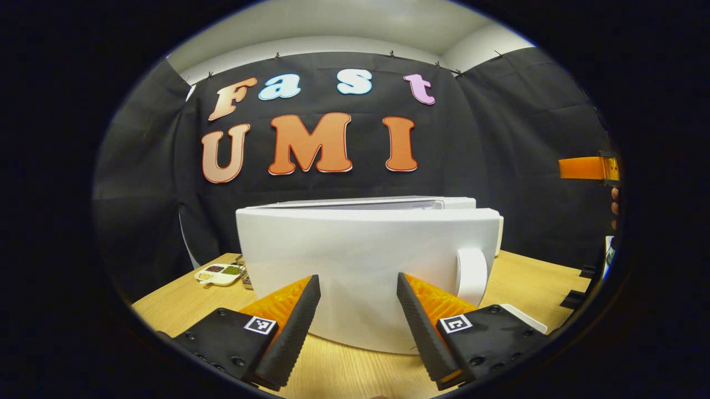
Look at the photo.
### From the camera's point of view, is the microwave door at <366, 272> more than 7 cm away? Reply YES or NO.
YES

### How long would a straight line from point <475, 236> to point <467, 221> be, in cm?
1.8 cm

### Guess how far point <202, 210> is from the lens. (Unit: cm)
74.3 cm

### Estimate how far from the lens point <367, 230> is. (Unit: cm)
14.6 cm

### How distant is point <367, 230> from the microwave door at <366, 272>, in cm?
4.5 cm

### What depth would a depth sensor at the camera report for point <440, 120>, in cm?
79.7 cm

